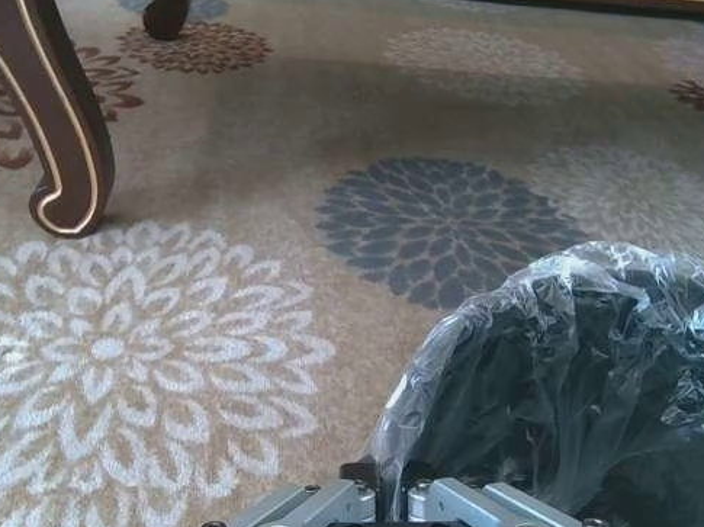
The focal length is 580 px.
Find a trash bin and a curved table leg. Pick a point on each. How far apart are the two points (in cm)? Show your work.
Trash bin: pixel (629, 383), depth ≈ 22.9 cm
Curved table leg: pixel (164, 18), depth ≈ 116.2 cm
Offset across the image ≈ 84.5 cm
Depth offset = 116.2 − 22.9 = 93.3 cm
Total distance = √(offset across the image² + depth offset²) = √(84.5² + 93.3²) = 125.9 cm
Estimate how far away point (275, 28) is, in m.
1.295
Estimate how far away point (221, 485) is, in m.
0.488
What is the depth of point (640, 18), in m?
1.681
